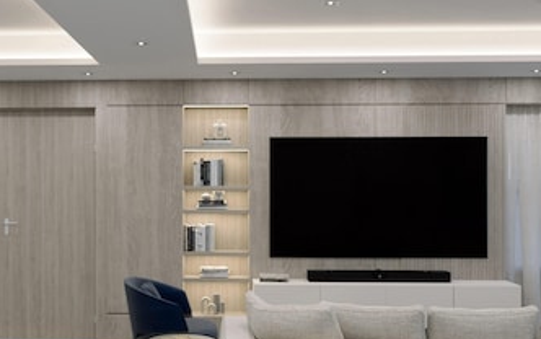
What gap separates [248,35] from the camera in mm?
7498

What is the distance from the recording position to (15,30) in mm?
7114

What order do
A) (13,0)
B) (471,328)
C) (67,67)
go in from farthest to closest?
1. (67,67)
2. (13,0)
3. (471,328)

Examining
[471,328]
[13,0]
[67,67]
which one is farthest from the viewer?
[67,67]

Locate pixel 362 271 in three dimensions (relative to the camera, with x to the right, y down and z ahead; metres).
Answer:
(0.86, 0.97, 8.00)

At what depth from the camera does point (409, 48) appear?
7.57 meters

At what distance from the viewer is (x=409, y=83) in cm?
820

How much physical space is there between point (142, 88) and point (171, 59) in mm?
1255

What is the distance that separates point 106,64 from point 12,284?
2615 mm

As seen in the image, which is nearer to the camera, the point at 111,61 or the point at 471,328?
the point at 471,328

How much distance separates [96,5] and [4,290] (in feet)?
14.0

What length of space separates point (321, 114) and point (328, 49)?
0.81 m

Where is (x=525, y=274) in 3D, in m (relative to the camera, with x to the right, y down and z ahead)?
(2.46, 1.03, 8.39)

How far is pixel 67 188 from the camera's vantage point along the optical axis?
27.0ft

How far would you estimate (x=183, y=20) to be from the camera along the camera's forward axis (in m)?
5.38

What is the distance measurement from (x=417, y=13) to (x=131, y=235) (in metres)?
3.38

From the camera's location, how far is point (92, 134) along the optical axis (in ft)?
27.1

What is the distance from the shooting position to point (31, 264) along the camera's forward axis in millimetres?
8181

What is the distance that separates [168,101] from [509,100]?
3264 mm

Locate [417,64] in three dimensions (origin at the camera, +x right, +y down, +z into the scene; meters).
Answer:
(1.27, -0.91, 7.42)

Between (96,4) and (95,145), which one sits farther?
(95,145)

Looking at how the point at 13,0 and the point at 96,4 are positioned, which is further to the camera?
the point at 13,0

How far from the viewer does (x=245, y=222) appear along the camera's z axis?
834 centimetres
